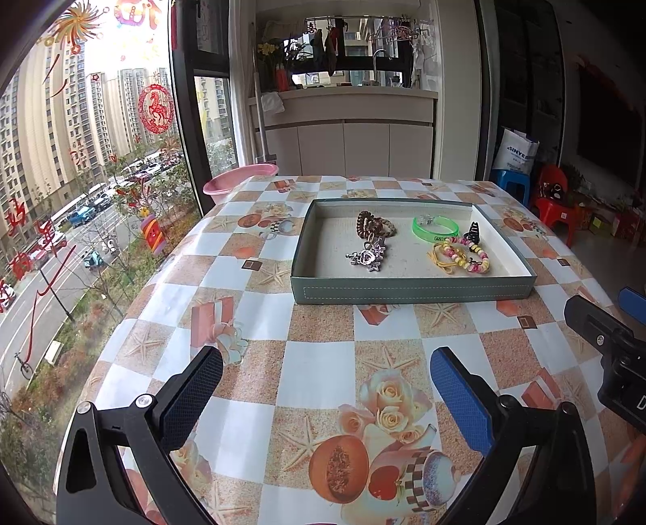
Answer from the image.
(1) what is distance of point (476, 237) to the camera
I need it in cm. No need to be exact.
Solution: 31cm
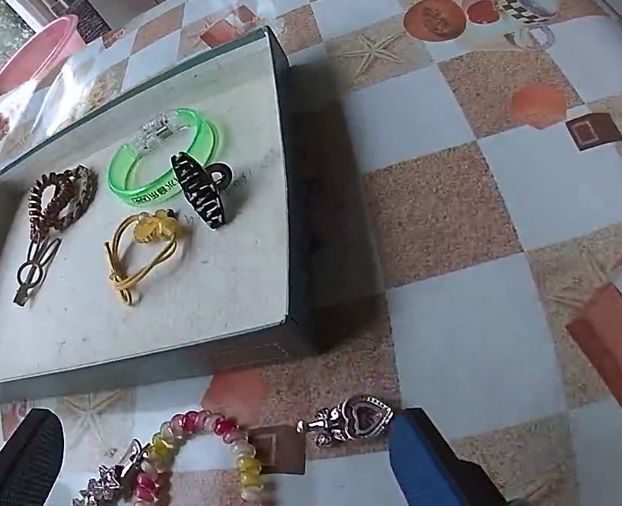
(2) what is distance of point (199, 136) to the camera
I need it in cm. No need to be exact.
Solution: 27cm
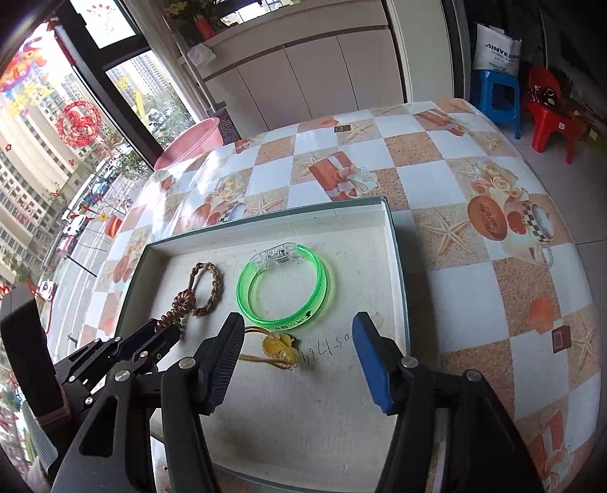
(3) what is distance of point (305, 246) to the camera
I need it in cm. No need to be exact.
Solution: 21cm
